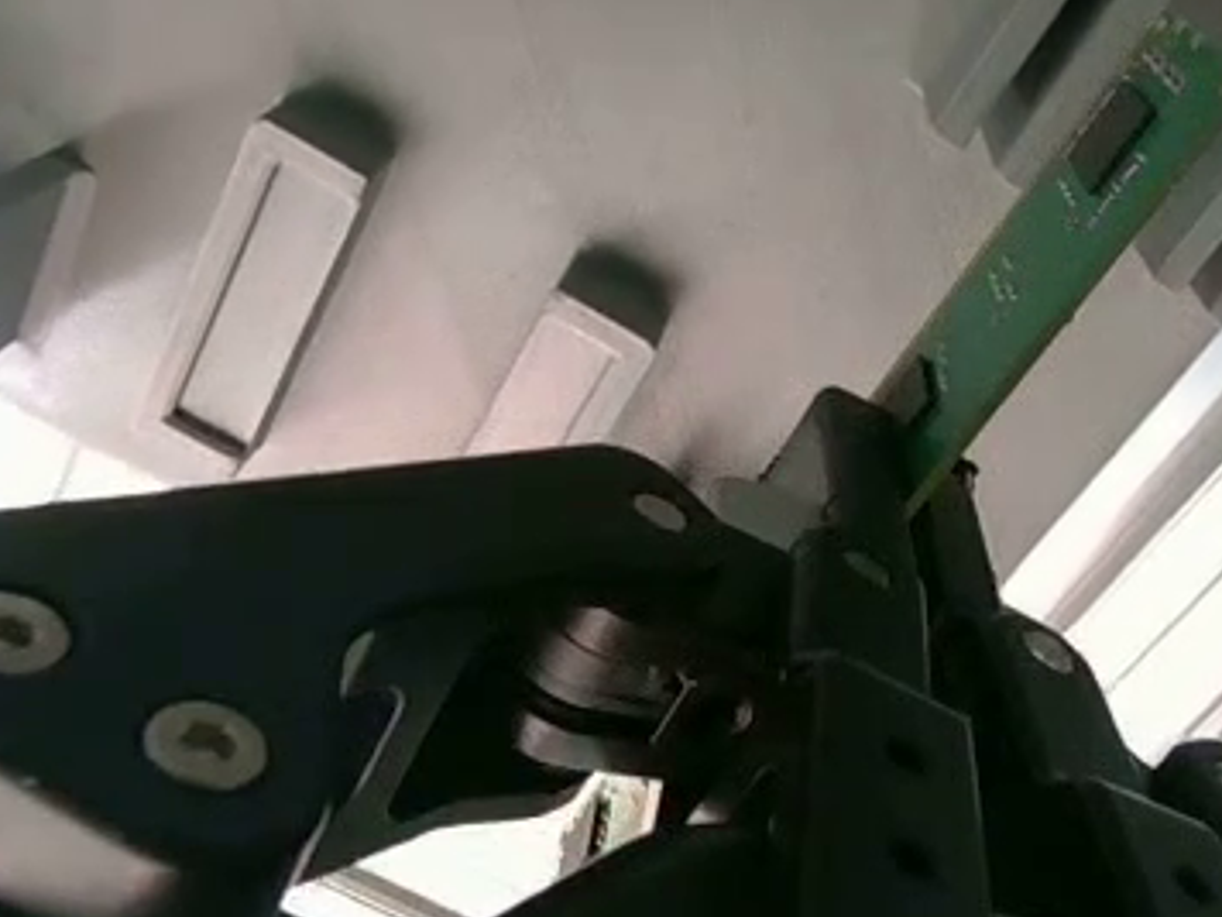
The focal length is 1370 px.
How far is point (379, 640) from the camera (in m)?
0.093
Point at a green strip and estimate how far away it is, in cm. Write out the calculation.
Pixel: (1124, 159)
Edges: (911, 435), (1210, 46)
Size in pixels = √((1210 − 911)² + (435 − 46)²) = 491 px
True size ≈ 5.1 cm
Distance = focal length × true size / size in pixels = 1370 × 5.1 / 491 = 14.2 cm
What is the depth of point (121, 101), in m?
0.199
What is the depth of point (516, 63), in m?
0.194
